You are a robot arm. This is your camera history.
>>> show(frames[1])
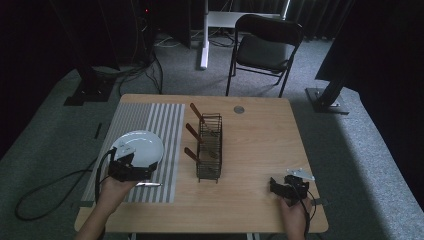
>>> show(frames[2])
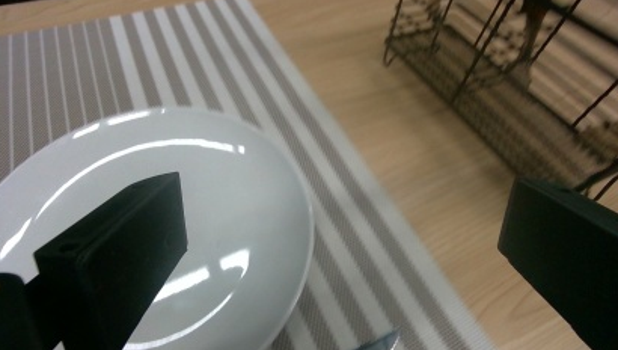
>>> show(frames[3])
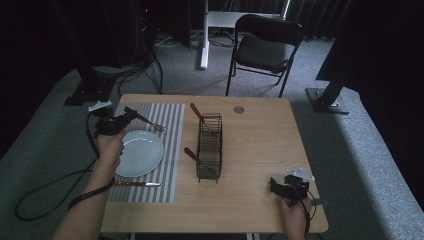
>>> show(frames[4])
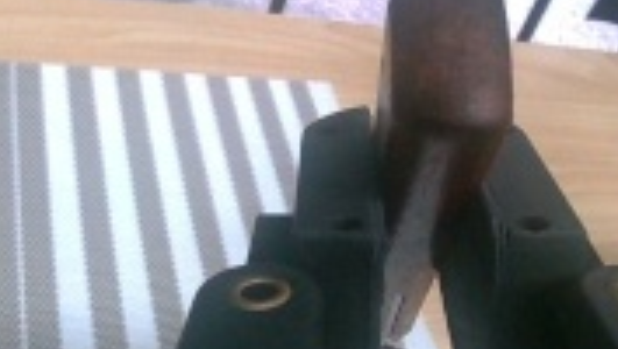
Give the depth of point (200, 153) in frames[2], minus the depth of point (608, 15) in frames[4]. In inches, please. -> -54.2 in
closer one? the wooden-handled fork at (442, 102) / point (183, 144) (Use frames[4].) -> the wooden-handled fork at (442, 102)
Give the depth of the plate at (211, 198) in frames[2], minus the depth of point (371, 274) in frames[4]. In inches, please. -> 5.9 in
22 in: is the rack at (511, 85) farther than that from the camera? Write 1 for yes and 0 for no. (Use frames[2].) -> 0
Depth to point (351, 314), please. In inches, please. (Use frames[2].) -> roughly 7.6 in
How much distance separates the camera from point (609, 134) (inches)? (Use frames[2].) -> roughly 11.4 in
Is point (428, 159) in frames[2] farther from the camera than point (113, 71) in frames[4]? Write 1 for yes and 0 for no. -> 0
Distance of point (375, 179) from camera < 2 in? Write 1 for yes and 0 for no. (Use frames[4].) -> 0
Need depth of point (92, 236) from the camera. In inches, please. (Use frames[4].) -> roughly 11.9 in
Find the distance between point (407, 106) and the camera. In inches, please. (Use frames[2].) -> roughly 11.8 in
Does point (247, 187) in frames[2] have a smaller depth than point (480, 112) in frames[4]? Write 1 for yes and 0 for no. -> 0
